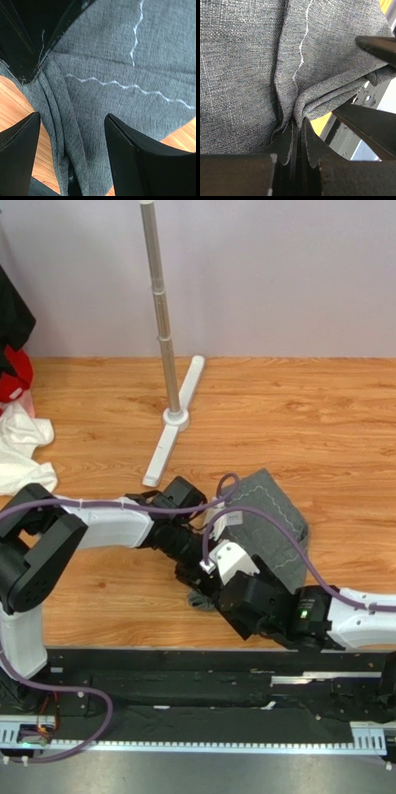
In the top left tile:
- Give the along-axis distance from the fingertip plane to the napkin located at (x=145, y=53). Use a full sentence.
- For the fingertips to be even with the napkin located at (x=145, y=53), the arm must advance 0.068 m.
